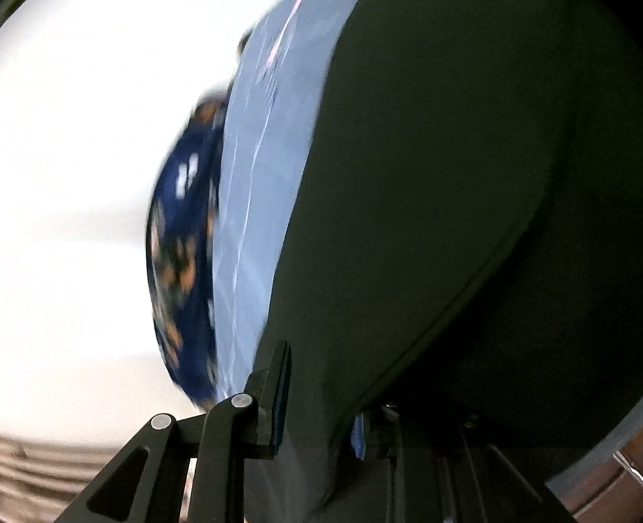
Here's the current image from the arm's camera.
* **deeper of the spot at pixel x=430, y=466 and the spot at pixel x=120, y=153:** spot at pixel x=120, y=153
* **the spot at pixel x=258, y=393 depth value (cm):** 8
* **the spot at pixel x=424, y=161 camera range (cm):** 7
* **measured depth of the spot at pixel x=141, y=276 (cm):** 60
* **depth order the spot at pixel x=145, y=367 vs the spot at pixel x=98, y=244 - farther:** spot at pixel x=145, y=367
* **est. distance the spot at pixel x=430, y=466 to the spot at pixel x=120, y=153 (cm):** 69
